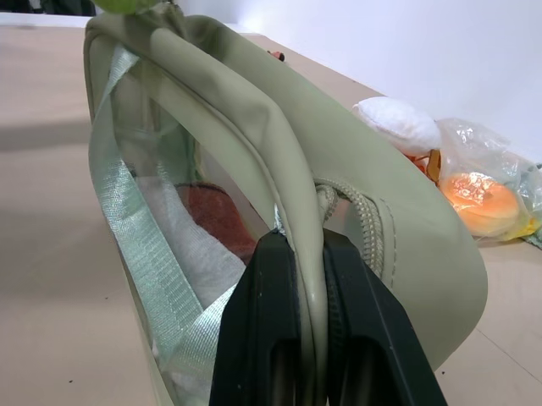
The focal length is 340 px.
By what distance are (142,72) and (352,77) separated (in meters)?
0.657

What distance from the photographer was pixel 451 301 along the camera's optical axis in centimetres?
10.3

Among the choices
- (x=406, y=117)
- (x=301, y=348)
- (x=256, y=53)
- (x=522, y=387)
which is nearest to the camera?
(x=301, y=348)

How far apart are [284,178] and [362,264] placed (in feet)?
0.105

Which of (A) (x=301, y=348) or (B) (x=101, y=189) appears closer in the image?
(A) (x=301, y=348)

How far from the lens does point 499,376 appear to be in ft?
0.733

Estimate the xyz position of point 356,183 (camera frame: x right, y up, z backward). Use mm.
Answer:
(32, 7, -118)

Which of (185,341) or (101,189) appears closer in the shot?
(185,341)

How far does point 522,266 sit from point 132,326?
0.353 meters

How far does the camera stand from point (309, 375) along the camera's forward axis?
0.065 metres

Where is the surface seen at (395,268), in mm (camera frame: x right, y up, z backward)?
(36, -18, -93)

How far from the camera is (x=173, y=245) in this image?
16.8 cm

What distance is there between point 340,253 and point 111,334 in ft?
0.583

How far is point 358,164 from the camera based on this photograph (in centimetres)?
12.3

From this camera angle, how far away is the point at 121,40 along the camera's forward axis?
0.494 feet

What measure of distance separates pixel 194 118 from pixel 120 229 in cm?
8.0

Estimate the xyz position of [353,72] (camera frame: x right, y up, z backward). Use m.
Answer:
(0.188, 0.283, -0.718)

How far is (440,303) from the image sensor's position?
101 millimetres

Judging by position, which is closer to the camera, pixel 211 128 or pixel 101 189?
pixel 211 128

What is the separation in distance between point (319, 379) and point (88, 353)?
173 millimetres

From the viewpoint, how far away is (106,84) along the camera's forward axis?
0.173 meters

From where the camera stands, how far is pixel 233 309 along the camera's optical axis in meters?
0.063

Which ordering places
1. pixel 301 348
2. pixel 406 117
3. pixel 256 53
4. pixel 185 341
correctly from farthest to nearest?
pixel 406 117, pixel 256 53, pixel 185 341, pixel 301 348
